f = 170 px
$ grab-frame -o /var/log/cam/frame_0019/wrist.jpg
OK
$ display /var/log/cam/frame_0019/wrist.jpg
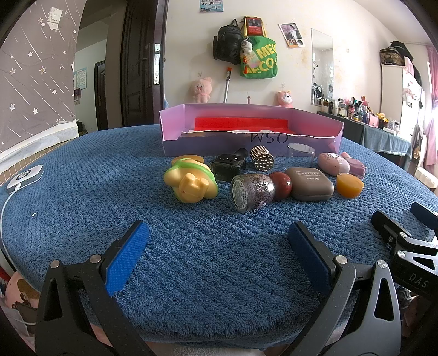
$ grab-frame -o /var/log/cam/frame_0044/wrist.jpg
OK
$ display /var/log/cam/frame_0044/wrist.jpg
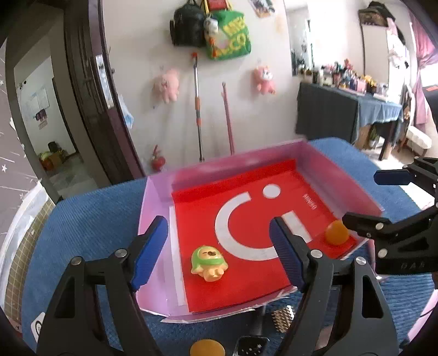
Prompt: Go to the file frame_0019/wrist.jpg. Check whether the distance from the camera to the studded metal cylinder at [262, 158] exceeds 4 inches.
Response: Yes

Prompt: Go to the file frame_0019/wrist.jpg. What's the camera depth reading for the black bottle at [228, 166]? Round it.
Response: 7 inches

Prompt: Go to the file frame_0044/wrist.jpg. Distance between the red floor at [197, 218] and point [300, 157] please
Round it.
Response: 9 inches

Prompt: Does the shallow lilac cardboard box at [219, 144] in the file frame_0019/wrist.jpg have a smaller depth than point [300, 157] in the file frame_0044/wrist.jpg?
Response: Yes

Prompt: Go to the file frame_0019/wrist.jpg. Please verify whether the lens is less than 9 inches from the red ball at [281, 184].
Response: Yes

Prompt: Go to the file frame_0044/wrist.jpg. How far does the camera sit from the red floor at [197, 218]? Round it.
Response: 11 inches

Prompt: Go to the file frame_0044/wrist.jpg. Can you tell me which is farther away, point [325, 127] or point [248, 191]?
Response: Point [325, 127]

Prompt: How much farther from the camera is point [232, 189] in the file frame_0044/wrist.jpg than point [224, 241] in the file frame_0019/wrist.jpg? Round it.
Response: 8 inches

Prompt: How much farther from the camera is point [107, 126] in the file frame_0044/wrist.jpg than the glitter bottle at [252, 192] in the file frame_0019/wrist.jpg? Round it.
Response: 20 inches

